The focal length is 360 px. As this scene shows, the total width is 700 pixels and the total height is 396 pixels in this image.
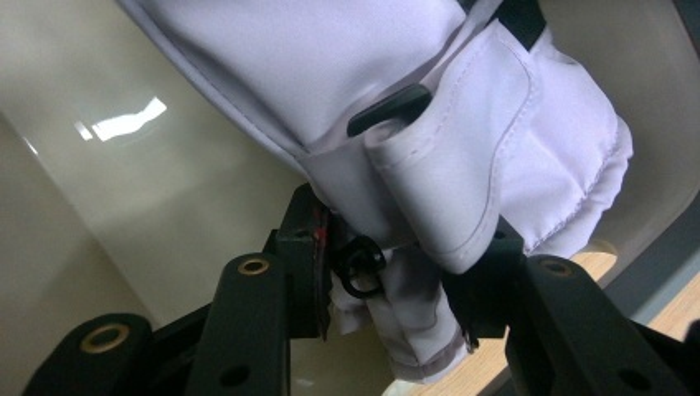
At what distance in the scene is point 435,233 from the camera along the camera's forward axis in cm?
7.1

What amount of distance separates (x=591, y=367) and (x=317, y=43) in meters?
0.07

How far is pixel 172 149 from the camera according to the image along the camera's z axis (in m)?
0.14

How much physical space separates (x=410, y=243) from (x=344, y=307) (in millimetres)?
31

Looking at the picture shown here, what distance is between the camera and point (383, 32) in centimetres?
7.1

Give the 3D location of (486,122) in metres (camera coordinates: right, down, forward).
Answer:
(0.029, -0.016, 0.075)

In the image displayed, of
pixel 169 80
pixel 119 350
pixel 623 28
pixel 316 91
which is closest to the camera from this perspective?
pixel 119 350

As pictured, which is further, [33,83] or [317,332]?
[33,83]

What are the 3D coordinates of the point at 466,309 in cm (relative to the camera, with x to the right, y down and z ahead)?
(2.6, 2.5, 7.9)

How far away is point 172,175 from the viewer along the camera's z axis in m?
0.14

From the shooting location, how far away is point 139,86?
0.455 ft

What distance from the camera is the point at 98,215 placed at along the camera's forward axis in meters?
0.14

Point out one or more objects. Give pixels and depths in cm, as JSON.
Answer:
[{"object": "bunched cuff fabric", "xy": [463, 205], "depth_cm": 7.0}]

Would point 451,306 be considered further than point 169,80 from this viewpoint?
No

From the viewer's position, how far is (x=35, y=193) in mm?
126

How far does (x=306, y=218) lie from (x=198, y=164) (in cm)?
8.2

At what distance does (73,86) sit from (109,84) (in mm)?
12

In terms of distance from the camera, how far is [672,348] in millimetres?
62
